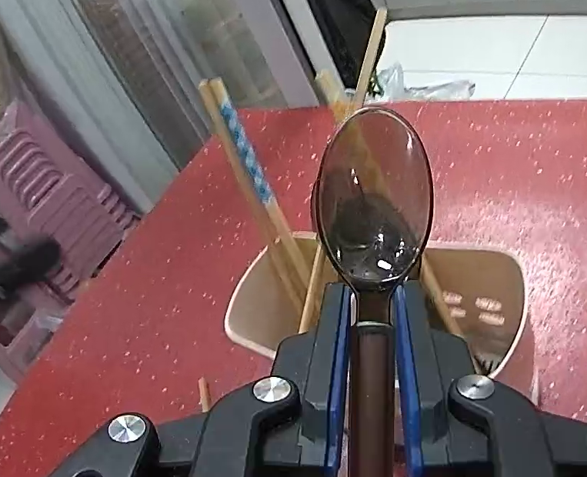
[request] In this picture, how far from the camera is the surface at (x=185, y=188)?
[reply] 67 centimeters
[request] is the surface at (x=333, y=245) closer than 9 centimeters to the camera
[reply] No
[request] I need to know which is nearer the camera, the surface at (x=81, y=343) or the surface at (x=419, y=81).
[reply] The surface at (x=81, y=343)
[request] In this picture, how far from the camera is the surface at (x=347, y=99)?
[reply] 23 centimeters
